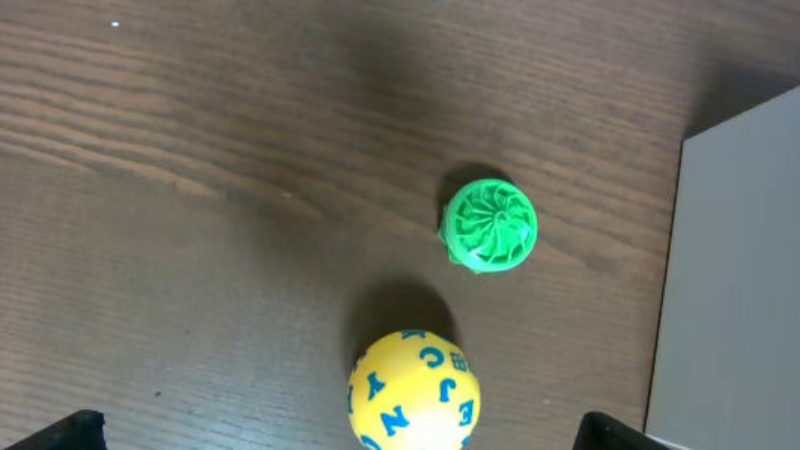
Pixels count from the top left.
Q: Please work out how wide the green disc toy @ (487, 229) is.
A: 5.3 cm
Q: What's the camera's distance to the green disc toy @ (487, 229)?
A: The green disc toy @ (487, 229) sits about 26.4 cm away.
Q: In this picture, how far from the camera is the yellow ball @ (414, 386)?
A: Roughly 21.9 cm from the viewpoint.
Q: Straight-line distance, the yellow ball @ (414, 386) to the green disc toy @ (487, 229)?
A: About 9.9 cm apart.
